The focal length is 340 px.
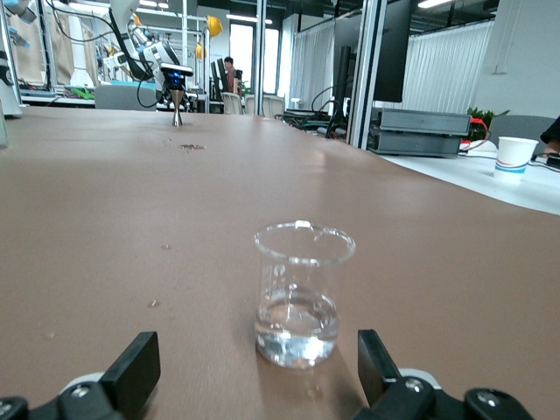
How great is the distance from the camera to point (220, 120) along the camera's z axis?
1454 millimetres

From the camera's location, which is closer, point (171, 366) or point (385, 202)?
point (171, 366)

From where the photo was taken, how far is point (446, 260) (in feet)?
0.966

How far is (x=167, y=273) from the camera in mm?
243

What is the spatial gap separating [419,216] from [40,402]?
1.244 ft

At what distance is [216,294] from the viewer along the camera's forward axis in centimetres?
22.3

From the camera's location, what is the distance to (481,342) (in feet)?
0.637

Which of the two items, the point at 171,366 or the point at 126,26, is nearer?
the point at 171,366

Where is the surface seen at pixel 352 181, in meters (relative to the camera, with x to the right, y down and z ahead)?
(0.114, -0.049, 0.551)

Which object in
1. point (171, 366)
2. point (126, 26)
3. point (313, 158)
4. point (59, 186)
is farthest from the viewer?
point (126, 26)

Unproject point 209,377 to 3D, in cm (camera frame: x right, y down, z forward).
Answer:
(-3.4, 7.8, 15.8)

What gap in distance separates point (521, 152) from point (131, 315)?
77.6cm

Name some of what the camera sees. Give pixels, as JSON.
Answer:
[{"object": "clear beaker", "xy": [297, 293]}]

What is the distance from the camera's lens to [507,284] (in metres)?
0.261

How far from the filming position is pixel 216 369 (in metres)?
0.163

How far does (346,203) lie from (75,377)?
342 mm

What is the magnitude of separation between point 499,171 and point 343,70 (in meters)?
0.805

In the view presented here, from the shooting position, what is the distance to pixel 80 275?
233 millimetres
